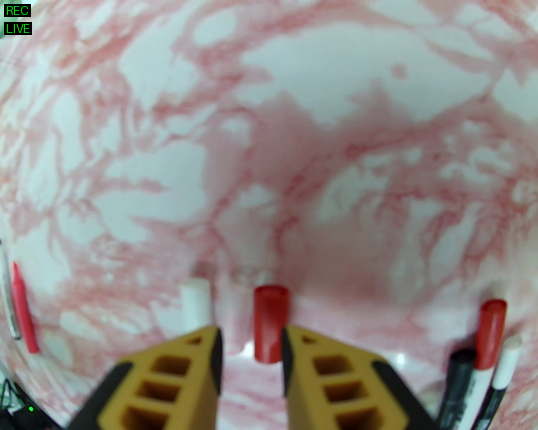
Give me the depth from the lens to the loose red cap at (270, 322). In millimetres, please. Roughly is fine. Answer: 115 millimeters from the camera.
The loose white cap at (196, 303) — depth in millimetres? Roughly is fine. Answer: Its depth is about 129 millimeters.
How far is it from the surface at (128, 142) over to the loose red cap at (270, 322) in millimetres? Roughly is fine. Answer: I'd say 129 millimeters.
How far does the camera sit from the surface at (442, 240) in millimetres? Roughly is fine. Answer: Its depth is about 105 millimeters.
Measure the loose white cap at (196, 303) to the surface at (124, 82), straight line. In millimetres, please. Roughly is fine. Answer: Roughly 143 millimeters.
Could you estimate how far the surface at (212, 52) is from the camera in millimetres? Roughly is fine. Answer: The surface at (212, 52) sits about 138 millimeters away.
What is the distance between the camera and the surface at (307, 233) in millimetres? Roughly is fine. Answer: Close to 125 millimeters.
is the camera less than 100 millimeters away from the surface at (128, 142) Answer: No
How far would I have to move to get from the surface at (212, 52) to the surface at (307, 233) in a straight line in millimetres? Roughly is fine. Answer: It comes to 108 millimeters.
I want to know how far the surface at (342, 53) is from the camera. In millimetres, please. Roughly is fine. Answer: I'd estimate 118 millimeters.
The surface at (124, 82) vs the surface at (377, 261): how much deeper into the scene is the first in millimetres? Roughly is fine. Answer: The surface at (124, 82) is 43 millimeters farther back.
